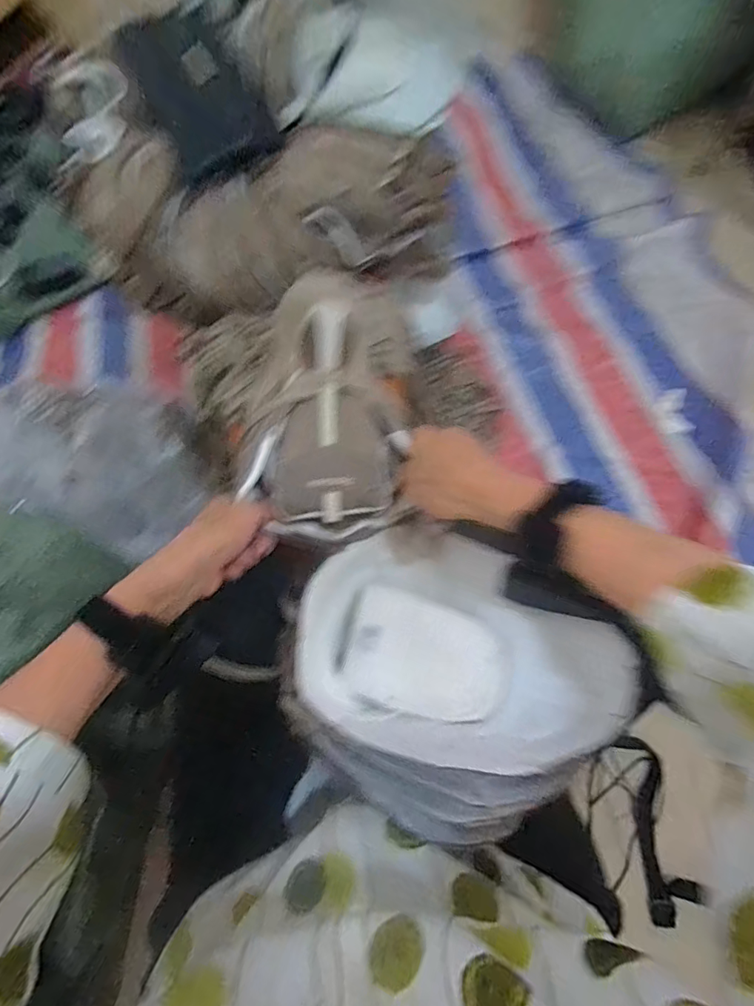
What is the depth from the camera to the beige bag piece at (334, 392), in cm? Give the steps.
Edge pixels: (317, 272), (327, 544)
Actual size parallel to the image plane: about 23.9 cm
Size in pixels = sqrt((327 - 317)^2 + (544 - 272)^2) = 272 px
Focal length: about 470 px
Distance = focal length * actual size / size in pixels = 470 * 23.9 / 272 = 41.3 cm
